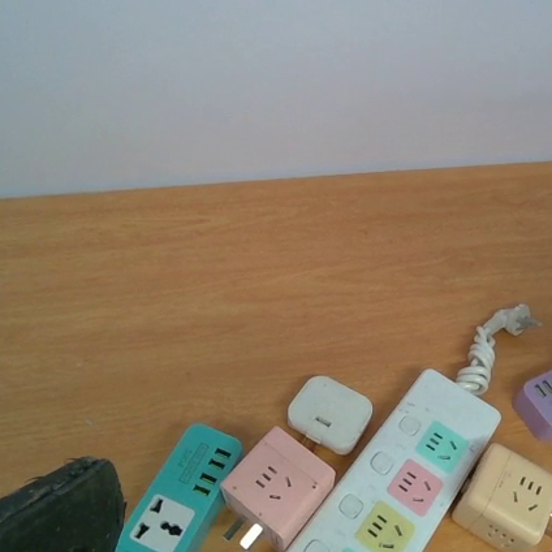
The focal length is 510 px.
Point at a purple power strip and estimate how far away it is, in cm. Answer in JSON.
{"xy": [550, 402], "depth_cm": 44.8}
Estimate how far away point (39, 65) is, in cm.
49.0
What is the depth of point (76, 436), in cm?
42.4
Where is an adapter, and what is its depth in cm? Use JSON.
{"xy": [275, 488], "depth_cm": 35.4}
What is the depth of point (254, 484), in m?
0.35
